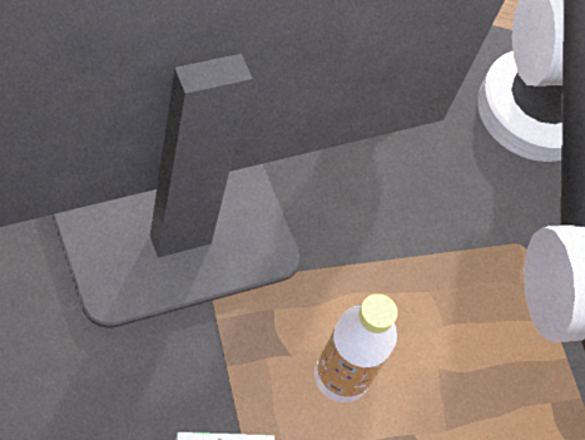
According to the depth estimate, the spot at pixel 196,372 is 106.7 centimetres from the camera.
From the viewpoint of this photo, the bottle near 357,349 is 98.5 centimetres away.
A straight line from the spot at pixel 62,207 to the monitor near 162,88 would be 17.0 centimetres long.
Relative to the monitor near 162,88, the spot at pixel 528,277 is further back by 14.6 centimetres.
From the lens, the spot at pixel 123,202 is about 112.8 centimetres away.
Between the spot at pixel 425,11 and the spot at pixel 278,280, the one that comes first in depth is the spot at pixel 425,11.
